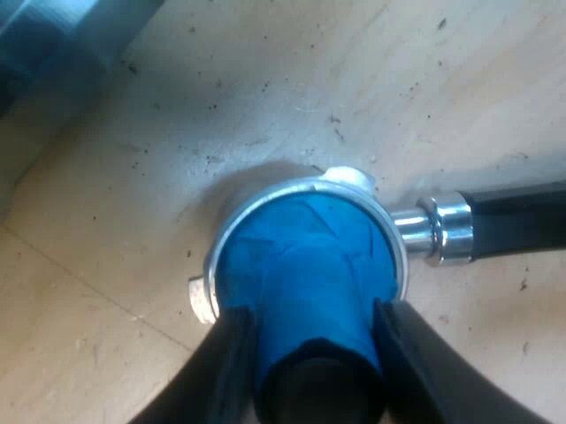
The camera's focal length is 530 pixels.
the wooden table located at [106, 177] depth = 6.9 inches
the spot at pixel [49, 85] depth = 5.1 inches
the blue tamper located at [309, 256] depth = 5.1 inches
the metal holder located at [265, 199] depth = 5.8 inches
